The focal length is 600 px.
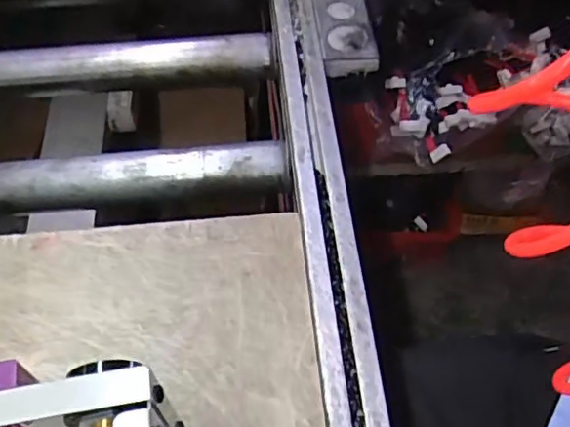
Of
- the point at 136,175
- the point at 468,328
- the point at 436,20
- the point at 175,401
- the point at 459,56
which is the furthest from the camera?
the point at 468,328

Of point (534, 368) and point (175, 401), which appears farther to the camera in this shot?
point (534, 368)

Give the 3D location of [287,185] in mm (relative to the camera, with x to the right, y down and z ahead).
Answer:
(2, -25, 547)

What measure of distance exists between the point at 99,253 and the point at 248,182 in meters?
0.147

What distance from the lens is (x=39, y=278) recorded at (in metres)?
0.446

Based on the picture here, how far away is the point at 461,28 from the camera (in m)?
0.867

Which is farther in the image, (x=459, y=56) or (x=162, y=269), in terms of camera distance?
(x=459, y=56)

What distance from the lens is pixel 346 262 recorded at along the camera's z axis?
0.452 m

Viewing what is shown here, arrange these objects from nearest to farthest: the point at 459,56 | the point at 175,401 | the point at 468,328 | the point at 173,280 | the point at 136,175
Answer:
the point at 175,401 → the point at 173,280 → the point at 136,175 → the point at 459,56 → the point at 468,328

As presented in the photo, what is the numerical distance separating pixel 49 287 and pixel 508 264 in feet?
3.460

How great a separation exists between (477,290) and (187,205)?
88.8cm

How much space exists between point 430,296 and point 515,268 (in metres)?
0.199

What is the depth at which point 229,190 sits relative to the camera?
1.780ft

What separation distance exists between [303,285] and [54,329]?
18.0cm

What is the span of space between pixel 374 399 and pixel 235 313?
0.112m

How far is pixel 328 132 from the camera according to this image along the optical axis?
0.527 meters

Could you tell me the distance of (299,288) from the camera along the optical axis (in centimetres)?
43.8

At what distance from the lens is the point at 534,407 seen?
22.11 inches

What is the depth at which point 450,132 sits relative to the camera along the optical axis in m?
0.855

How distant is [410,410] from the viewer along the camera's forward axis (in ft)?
1.943

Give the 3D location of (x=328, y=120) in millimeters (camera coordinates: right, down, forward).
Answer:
(39, -83, 530)

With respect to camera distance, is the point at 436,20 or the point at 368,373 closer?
the point at 368,373

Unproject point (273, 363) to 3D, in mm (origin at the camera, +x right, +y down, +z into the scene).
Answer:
(-8, 102, 410)
